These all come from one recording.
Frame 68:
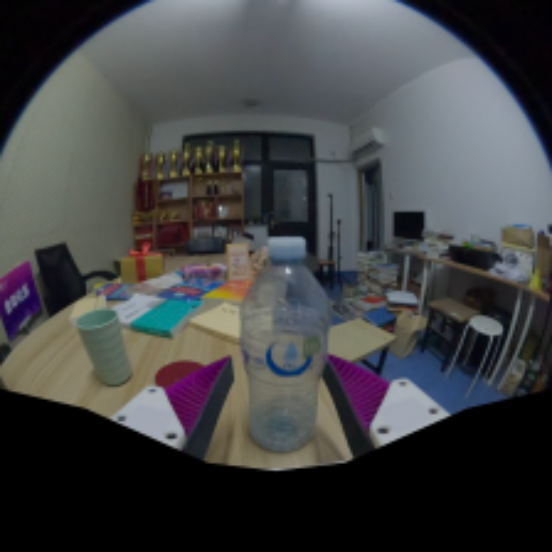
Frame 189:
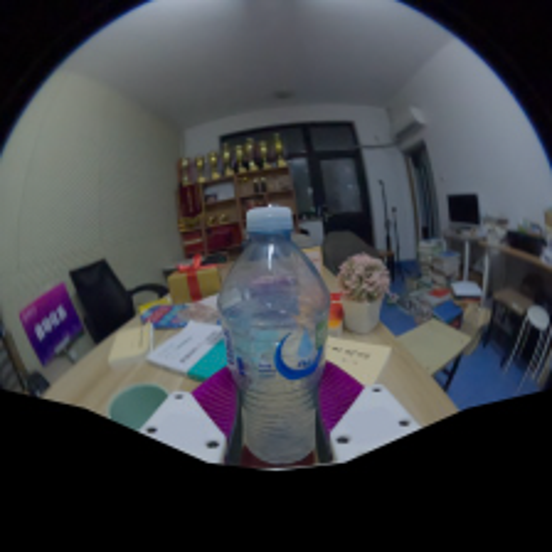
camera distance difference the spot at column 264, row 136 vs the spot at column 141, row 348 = 2.6 meters
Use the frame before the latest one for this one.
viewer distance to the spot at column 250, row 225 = 3.4 meters
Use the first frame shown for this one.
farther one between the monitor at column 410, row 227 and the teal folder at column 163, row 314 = the monitor
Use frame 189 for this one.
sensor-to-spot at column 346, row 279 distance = 0.4 meters
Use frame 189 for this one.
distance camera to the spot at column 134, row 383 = 0.3 meters
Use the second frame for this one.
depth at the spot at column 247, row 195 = 3.1 meters
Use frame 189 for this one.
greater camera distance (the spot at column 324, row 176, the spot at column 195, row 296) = the spot at column 324, row 176
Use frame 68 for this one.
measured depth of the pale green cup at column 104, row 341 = 0.2 meters
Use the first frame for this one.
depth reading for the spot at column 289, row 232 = 3.6 meters
